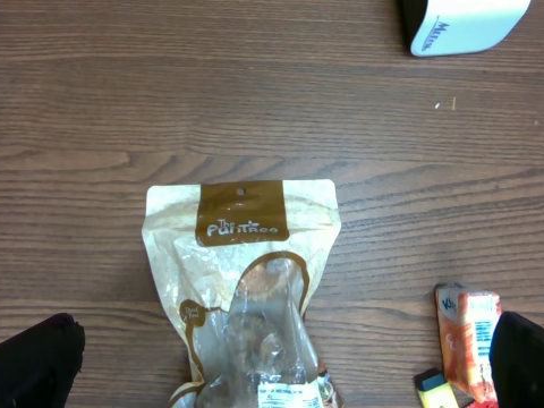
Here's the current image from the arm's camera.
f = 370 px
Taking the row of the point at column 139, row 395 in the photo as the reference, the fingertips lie above it.
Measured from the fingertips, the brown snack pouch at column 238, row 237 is 18.1 cm away.
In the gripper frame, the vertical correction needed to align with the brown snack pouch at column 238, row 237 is 7.0 cm down.
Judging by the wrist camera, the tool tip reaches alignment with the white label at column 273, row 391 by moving down.
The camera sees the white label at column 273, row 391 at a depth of 26.3 cm.
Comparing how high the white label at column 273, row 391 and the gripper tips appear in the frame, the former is lower.
